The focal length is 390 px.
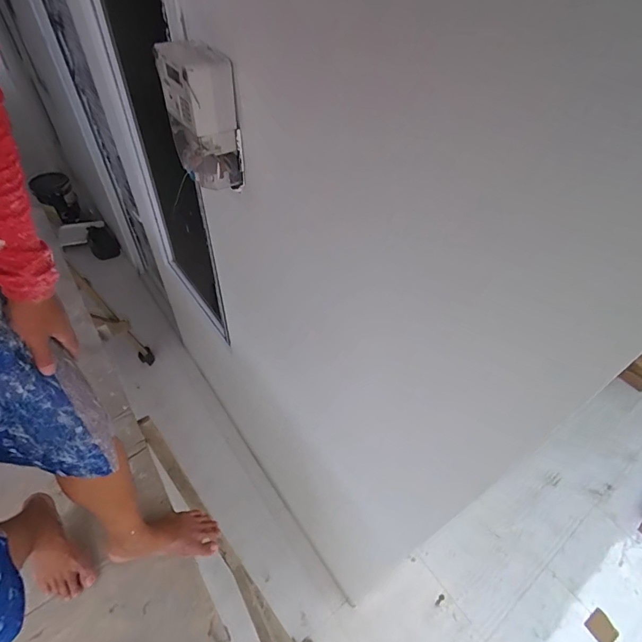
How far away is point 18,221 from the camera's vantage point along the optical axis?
1.397 ft

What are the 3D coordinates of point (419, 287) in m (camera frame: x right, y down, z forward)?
(0.158, -0.053, 0.633)

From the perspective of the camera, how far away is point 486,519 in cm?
205.6

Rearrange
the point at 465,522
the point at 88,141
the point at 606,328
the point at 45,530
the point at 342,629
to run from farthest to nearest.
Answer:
1. the point at 88,141
2. the point at 465,522
3. the point at 342,629
4. the point at 45,530
5. the point at 606,328

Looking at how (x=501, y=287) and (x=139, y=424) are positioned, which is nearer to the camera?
(x=501, y=287)

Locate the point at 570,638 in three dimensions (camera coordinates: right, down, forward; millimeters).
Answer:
(1105, 1407, 1744)

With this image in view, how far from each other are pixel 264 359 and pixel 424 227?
86.6cm

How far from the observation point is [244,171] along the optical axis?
76.5 centimetres

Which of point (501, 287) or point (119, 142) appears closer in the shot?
point (501, 287)

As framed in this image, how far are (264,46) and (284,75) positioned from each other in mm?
50

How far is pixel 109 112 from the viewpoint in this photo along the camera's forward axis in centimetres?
146.6

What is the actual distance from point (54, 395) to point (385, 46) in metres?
0.561

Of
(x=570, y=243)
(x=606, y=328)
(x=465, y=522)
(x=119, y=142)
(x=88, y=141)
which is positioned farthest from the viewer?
(x=88, y=141)

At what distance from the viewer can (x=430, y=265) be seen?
565 mm

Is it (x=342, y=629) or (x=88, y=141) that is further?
(x=88, y=141)

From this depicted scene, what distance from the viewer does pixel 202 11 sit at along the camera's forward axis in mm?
634

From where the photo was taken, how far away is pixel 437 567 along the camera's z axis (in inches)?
75.24

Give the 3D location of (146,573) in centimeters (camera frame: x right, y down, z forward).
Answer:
(-37.5, 54.4, 84.6)

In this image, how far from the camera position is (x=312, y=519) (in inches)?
66.83

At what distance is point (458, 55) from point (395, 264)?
0.417 metres

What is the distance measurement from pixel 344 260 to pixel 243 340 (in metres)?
0.693

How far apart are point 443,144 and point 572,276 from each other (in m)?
0.181

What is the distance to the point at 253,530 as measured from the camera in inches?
76.71
